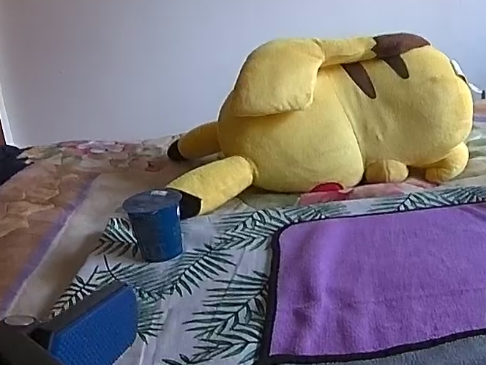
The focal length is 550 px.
Prompt: In a swap of the blue cup and the yellow plush toy, is the yellow plush toy's trip across the image toward the right or left?
Response: left

Prompt: Say someone nudges the yellow plush toy straight away from the middle of the picture. Would it slide right or left?
Response: right

Prompt: If this photo were rotated 180 degrees, which would then sit nearer the top edge, the blue cup or the yellow plush toy?
Response: the blue cup

